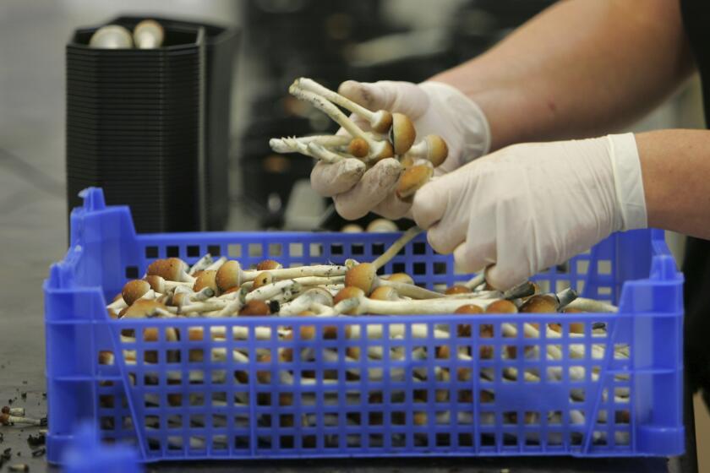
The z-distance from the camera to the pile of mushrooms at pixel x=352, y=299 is 103.0 cm.
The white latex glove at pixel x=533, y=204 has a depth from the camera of 107.5 cm.
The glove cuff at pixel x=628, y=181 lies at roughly 109.7 cm from the camera.
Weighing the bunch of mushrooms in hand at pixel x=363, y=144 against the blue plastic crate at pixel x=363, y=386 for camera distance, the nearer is the blue plastic crate.
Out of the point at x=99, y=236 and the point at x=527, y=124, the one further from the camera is the point at x=527, y=124.
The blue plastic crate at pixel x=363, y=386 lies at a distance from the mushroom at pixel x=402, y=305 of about 8.3 cm.
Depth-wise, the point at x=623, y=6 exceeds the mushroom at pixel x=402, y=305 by 43.3 cm.
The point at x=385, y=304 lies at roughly 104.0 cm from the camera.
